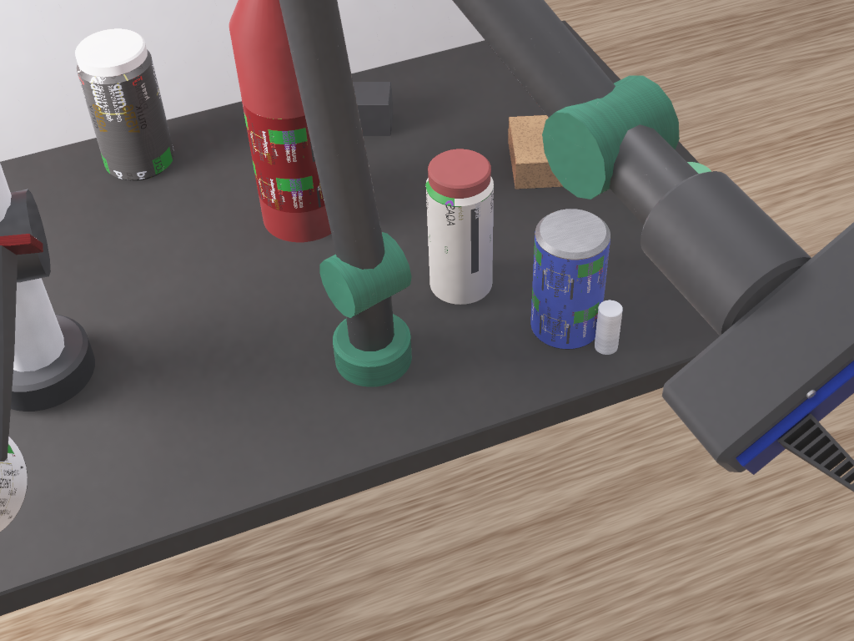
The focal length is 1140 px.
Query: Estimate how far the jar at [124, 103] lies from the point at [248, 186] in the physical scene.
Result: Around 0.5 feet, point to point.
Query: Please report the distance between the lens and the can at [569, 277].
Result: 3.3 feet or so.
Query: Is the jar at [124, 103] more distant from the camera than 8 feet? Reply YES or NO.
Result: NO
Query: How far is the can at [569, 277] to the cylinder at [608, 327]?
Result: Around 0.2 feet.
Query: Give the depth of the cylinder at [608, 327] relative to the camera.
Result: Maybe 3.4 feet.
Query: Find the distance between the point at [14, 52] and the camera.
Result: It's roughly 4.8 feet from the lens.
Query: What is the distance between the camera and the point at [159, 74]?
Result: Estimated at 5.2 feet.
